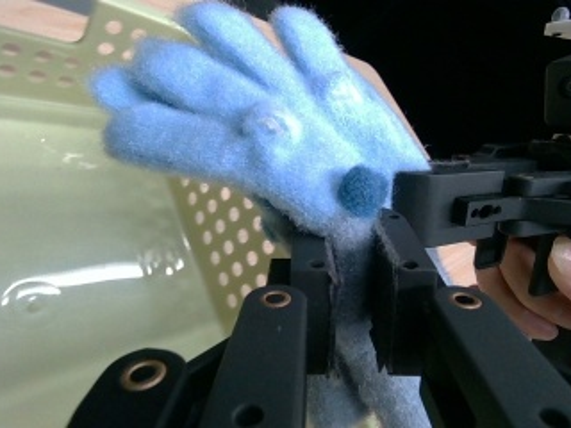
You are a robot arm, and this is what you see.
what is distance of the pale yellow-green perforated plastic basket @ x=41, y=259 to the camera
(in centimeters) A rough figure will do.
21

Which has more distance from the camera: the point at x=248, y=214 or the point at x=261, y=122?
point at x=248, y=214

Say the depth of the fluffy light-blue knitted glove @ x=264, y=134. (in centimeters) A rough figure will do.
9

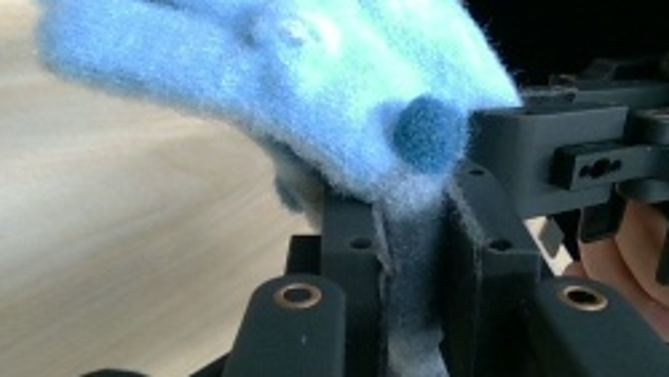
what is distance of the point at x=244, y=258 to the camera
(in centimeters) A rough figure will do.
24

Which has more distance from the camera: the point at x=405, y=153 or the point at x=1, y=57?
point at x=1, y=57

Say the depth of the glove @ x=252, y=49. (in centimeters) A rough figure will do.
9

